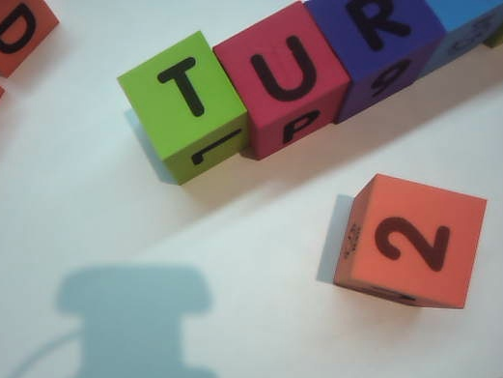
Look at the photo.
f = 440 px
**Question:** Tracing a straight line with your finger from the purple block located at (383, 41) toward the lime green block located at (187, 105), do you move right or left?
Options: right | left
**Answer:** left

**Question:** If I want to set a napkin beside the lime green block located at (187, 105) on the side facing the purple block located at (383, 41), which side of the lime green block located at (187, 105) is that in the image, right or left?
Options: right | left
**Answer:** right

